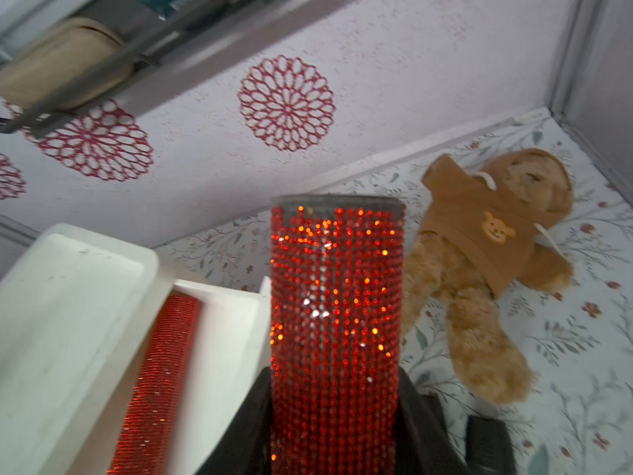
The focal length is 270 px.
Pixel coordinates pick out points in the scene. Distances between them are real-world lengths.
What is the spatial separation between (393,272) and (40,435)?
313 mm

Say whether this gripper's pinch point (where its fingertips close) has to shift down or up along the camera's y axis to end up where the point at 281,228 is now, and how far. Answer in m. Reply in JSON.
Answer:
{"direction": "up", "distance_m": 0.051}

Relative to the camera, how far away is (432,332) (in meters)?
0.356

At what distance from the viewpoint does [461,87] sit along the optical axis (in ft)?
1.486

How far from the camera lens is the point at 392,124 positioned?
510 mm

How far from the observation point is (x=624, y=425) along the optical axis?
0.243m

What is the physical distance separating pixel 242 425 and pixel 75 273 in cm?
37.6

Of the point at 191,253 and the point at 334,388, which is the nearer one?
the point at 334,388

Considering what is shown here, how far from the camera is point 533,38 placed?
39.5cm

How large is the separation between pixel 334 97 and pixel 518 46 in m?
0.306

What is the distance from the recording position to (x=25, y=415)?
24.5 cm

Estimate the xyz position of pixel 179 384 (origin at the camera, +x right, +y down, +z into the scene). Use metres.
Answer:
(-0.137, 0.139, 0.281)

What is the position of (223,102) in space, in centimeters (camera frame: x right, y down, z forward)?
(-16.2, -22.3, 47.6)

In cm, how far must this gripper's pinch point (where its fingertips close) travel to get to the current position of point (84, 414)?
23.5

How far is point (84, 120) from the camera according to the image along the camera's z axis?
0.496m

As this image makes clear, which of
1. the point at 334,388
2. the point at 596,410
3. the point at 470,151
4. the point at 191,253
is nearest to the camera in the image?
the point at 334,388

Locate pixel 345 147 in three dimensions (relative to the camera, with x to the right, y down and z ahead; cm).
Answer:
(6.3, -17.7, 55.0)

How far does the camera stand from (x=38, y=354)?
0.282m

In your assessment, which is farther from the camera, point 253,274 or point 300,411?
point 253,274

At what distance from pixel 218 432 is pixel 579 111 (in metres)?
0.688

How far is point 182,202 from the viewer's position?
2.166 feet

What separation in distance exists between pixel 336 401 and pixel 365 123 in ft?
1.687

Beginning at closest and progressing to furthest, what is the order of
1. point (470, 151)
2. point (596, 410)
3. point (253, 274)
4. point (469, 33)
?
1. point (596, 410)
2. point (469, 33)
3. point (470, 151)
4. point (253, 274)

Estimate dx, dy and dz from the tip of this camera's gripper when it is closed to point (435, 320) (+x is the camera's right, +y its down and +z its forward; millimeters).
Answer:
(160, 59, 265)

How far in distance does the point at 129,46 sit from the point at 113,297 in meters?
0.247

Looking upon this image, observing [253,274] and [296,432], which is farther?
[253,274]

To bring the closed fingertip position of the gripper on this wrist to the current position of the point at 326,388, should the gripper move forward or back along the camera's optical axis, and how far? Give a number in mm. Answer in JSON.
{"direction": "back", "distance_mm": 27}
